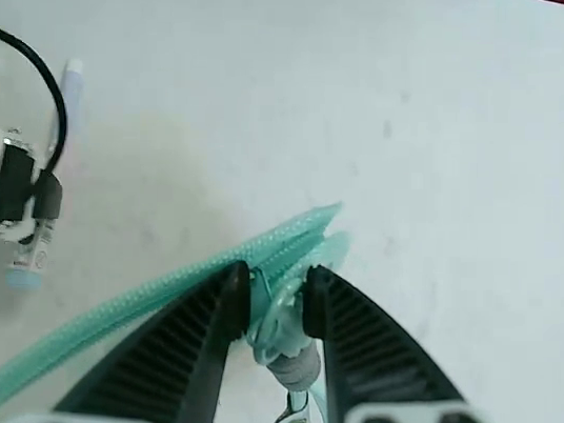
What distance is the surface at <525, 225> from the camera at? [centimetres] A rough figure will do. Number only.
32
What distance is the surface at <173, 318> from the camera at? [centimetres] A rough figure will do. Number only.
11
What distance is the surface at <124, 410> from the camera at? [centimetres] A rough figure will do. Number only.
8
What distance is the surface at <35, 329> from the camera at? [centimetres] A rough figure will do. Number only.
30
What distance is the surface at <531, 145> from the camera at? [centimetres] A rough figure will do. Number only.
33
